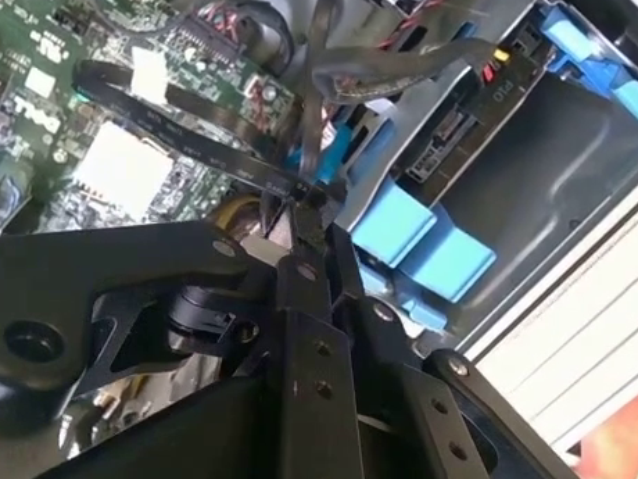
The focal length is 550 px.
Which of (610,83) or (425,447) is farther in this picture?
(610,83)

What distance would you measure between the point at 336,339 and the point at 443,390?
0.02 meters

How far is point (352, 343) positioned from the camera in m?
0.12

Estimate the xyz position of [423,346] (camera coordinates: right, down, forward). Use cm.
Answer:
(4.6, 4.7, 24.2)

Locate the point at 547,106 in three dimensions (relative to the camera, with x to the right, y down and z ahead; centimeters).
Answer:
(10.6, -6.2, 26.2)

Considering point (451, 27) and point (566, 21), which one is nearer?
point (566, 21)

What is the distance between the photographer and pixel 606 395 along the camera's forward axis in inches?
18.54

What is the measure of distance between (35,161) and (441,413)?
0.988 ft

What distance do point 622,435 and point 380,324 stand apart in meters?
0.61

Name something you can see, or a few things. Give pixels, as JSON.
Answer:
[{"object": "thin dark wire", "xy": [179, 139]}]

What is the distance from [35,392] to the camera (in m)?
0.06

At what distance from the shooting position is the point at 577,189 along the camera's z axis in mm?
221

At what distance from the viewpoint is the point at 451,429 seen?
86 mm

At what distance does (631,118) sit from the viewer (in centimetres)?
21.3

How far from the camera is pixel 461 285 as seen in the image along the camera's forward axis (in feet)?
0.71

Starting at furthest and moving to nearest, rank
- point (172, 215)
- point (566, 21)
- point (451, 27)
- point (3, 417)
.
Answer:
point (172, 215), point (451, 27), point (566, 21), point (3, 417)

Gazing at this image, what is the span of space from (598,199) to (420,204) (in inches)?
2.61

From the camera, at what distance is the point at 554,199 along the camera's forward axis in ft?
0.75
